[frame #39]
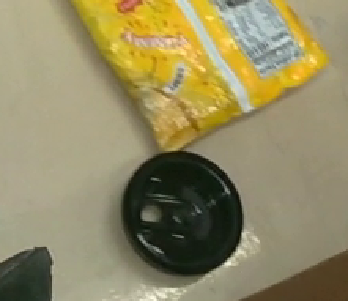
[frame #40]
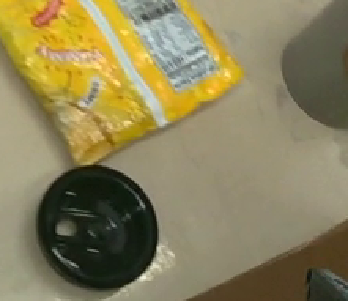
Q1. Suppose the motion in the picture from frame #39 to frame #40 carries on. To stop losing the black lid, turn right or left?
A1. Left

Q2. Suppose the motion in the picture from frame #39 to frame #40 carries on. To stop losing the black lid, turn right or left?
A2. Left

